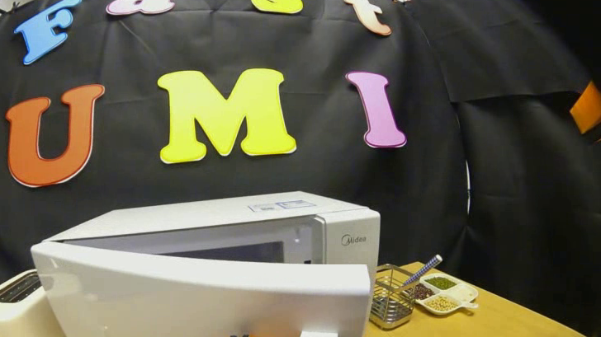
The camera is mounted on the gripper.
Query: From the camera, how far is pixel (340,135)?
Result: 73.7 centimeters
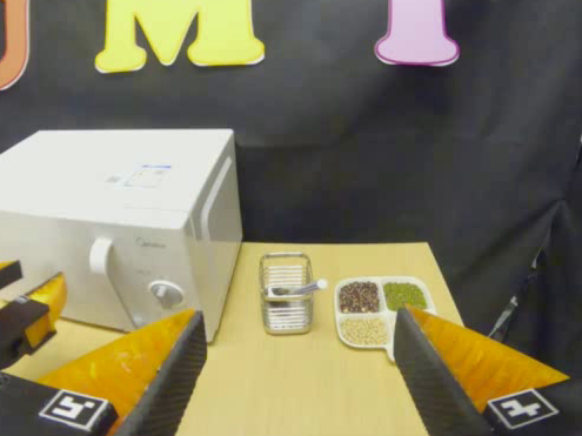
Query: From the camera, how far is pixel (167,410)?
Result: 9.6 centimeters
